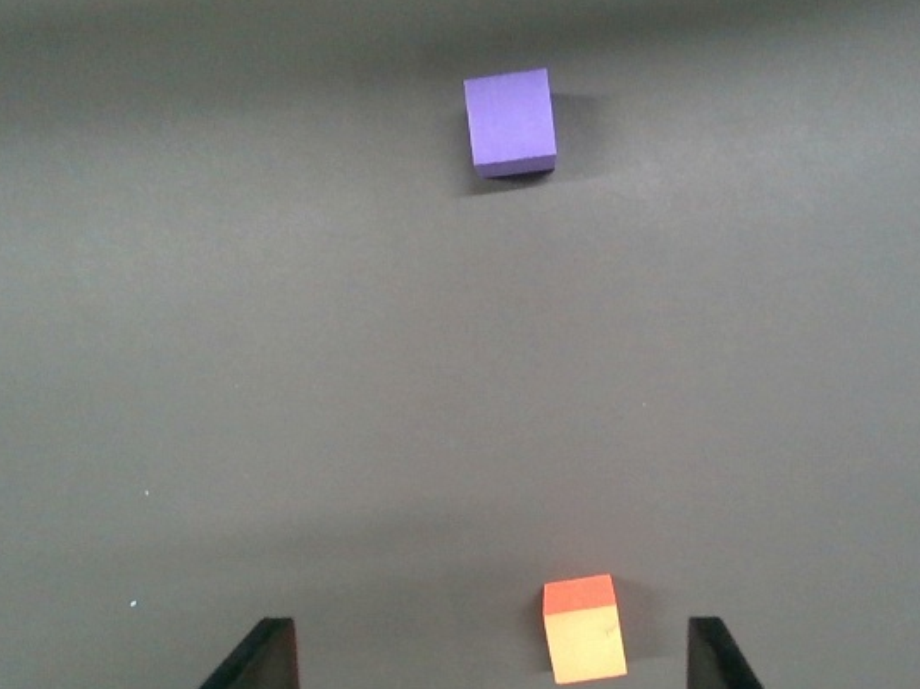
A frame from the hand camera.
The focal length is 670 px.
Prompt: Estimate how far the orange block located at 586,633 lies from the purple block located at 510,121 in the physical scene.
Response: About 40.5 cm.

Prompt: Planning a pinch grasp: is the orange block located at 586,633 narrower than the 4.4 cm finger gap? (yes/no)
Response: No.

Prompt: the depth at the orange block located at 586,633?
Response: It's 55.0 cm away.

